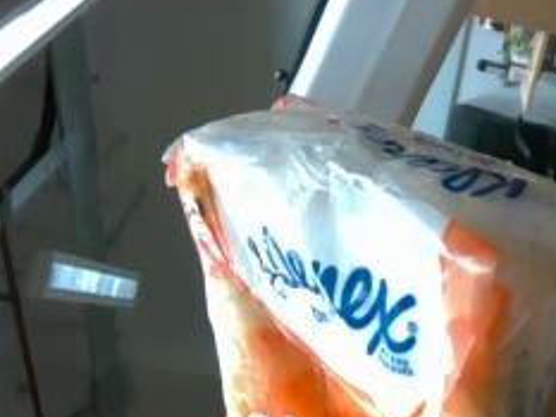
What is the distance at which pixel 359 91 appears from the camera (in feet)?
1.131

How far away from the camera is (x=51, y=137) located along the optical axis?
4.913m

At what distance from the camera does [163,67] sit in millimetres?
4985

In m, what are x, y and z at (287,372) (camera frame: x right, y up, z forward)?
(0.002, -0.023, 0.109)

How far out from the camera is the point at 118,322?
5.516 meters

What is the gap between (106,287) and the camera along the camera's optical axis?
5.044 m

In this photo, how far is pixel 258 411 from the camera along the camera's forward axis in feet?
0.374

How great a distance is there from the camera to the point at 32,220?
15.858 feet

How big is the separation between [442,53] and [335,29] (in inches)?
1.85

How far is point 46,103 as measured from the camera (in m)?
4.881

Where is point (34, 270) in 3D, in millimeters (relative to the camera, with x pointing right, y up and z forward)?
(-1332, -361, 4769)

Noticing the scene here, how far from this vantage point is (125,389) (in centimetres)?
563.2

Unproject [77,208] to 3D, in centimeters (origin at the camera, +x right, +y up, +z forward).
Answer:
(-118.4, -0.9, 514.3)

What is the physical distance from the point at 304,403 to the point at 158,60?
196.68 inches

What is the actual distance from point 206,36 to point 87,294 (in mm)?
1692
